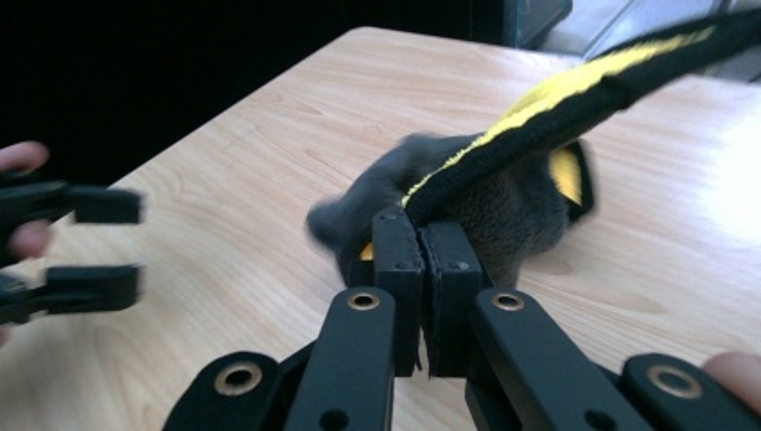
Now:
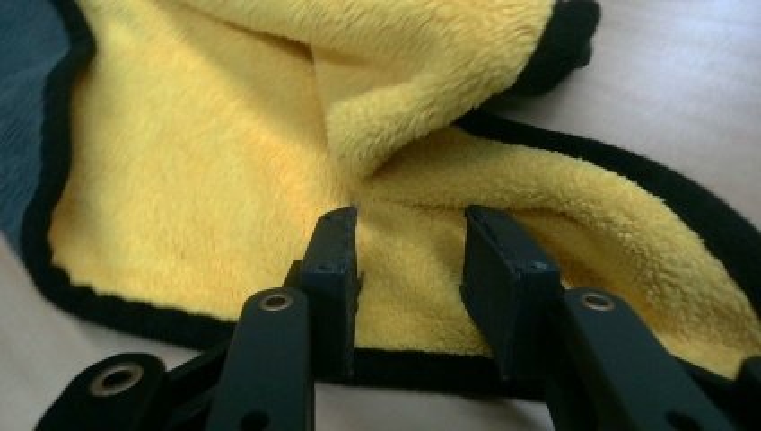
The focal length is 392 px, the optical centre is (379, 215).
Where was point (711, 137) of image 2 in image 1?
out of view
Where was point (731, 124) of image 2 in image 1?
out of view
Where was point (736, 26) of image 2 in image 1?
out of view
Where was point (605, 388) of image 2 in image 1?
on the gripper
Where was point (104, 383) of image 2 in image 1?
on the gripper
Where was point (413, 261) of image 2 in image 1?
out of view
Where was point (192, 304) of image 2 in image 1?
out of view
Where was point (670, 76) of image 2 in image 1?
out of view
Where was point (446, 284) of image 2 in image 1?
out of view
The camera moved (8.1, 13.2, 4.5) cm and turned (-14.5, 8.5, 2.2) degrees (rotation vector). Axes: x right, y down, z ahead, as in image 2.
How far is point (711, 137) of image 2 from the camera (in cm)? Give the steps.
Match in image 1: out of view, so can't triangulate
Depth by eye ≈ 12.7 cm
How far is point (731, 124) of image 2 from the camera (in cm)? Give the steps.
Match in image 1: out of view, so can't triangulate
Depth by eye ≈ 12.8 cm
